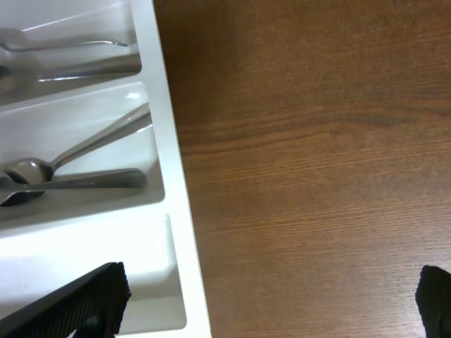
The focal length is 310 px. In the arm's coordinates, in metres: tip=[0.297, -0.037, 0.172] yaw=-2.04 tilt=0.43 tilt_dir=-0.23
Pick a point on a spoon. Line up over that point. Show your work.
Spoon: pixel (2, 187)
Where the gripper would land: (292, 204)
Gap right in the image ~ -0.289 m
Gap up in the image ~ 0.013 m
Image right, in the arm's axes = (cos(yaw), sin(yaw)) = (cos(-2.04), sin(-2.04)) = (-0.452, -0.892)
Image up, in the arm's axes = (-sin(yaw), cos(yaw)) = (0.892, -0.452)
Move = gap right * image right + gap up * image up = -0.289 * (-0.452, -0.892) + 0.013 * (0.892, -0.452) = (0.142, 0.252) m
Target = tip + move = (0.297, -0.037) + (0.142, 0.252) = (0.439, 0.215) m
Distance to move = sqrt(0.142**2 + 0.252**2) = 0.289 m
Already lined up (within 0.02 m)? 0.289 >= 0.02, so no
